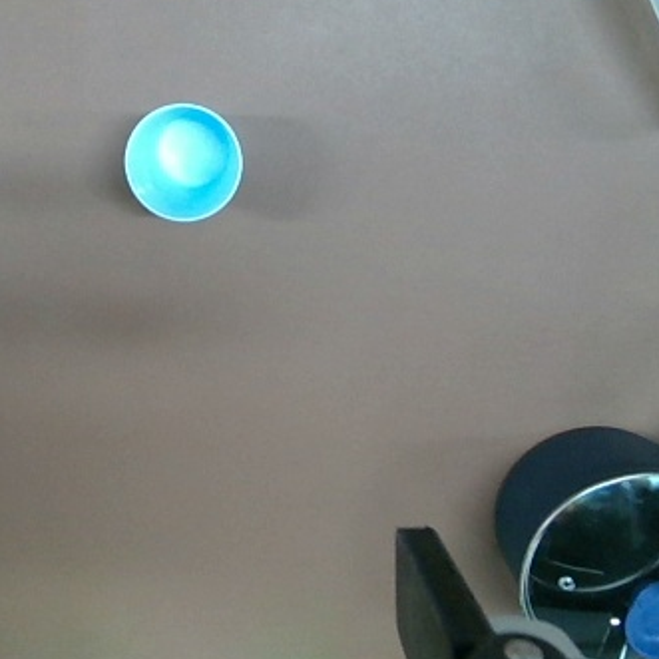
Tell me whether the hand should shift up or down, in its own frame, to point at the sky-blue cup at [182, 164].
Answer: up
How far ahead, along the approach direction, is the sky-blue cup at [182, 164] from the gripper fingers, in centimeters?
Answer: 42.8
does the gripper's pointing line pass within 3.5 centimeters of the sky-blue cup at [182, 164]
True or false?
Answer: False.
